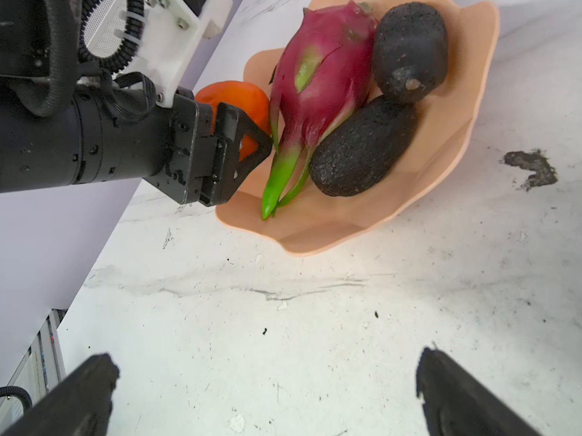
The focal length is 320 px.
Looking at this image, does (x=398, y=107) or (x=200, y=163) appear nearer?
(x=200, y=163)

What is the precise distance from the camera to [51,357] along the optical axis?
49.5 centimetres

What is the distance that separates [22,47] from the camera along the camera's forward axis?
0.391 ft

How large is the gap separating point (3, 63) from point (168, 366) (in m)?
0.305

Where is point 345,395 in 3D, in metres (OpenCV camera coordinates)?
(0.036, 0.112, 0.238)

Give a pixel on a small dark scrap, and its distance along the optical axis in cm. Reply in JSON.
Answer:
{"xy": [534, 164], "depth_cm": 22.4}

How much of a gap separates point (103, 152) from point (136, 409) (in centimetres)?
29.1

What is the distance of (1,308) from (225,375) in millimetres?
469

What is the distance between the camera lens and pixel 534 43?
0.829 ft

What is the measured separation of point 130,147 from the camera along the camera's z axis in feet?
0.598

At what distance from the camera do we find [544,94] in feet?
0.773

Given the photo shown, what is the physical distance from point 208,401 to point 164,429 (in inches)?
2.35

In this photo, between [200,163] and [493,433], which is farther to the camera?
[200,163]

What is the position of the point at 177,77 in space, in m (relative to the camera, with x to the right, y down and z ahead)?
(-0.072, -0.083, 0.193)

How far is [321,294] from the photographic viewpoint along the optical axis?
0.276 m

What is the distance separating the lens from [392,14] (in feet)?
0.742

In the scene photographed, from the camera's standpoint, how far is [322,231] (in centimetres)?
24.1

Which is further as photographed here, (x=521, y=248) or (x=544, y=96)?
(x=544, y=96)
